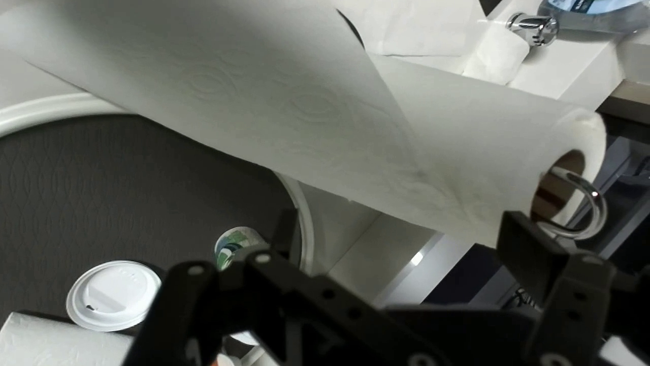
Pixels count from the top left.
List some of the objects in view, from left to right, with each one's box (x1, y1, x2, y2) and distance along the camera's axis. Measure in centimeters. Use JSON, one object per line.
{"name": "white paper towel roll", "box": [0, 0, 605, 246], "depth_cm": 22.1}
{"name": "white paper towel roll", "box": [0, 313, 132, 366], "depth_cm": 38.2}
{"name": "white plastic cup lid", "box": [66, 260, 161, 332], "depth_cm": 42.3}
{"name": "white paper towel roll", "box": [462, 22, 530, 85], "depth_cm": 55.0}
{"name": "metal paper towel holder", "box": [538, 166, 608, 240], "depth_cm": 16.8}

